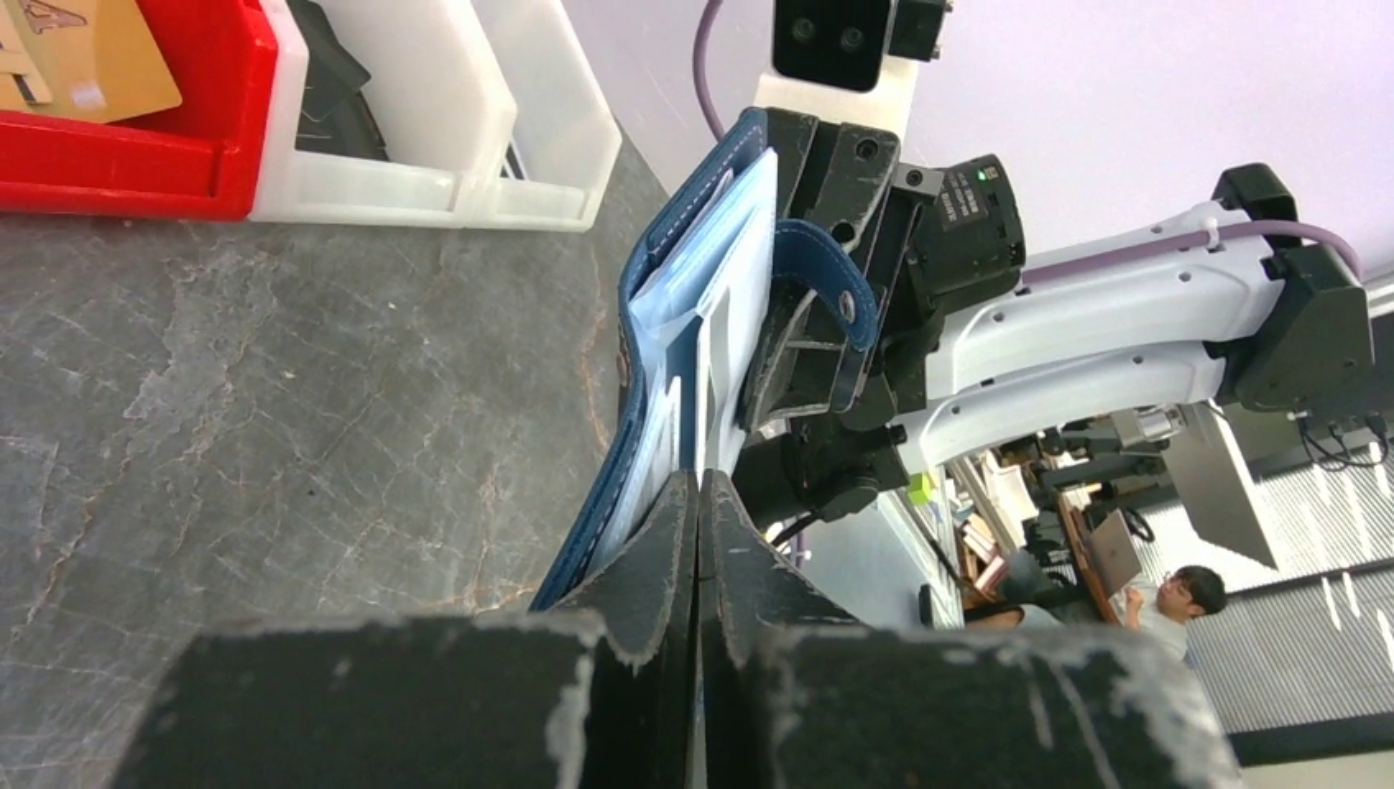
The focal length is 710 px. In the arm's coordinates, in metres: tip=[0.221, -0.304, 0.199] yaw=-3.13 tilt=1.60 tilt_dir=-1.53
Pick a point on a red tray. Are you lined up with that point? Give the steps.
Red tray: at (166, 165)
Going straight down, the gripper lands at: (250, 686)
Gap right in the image ≈ -0.109 m
Gap up in the image ≈ 0.134 m
Image right, in the arm's axes = (cos(yaw), sin(yaw)) = (cos(-3.13), sin(-3.13)) = (-1.000, -0.012)
Image up, in the arm's axes = (-sin(yaw), cos(yaw)) = (0.012, -1.000)
Move = gap right × image right + gap up × image up = -0.109 × (-1.000, -0.012) + 0.134 × (0.012, -1.000) = (0.111, -0.133) m
Goal = tip + move = (0.221, -0.304) + (0.111, -0.133) = (0.332, -0.437) m
Length of the move = √(0.111² + (-0.133)²) = 0.173 m
Lined up (within 0.02 m)? 0.173 ≥ 0.02, so no
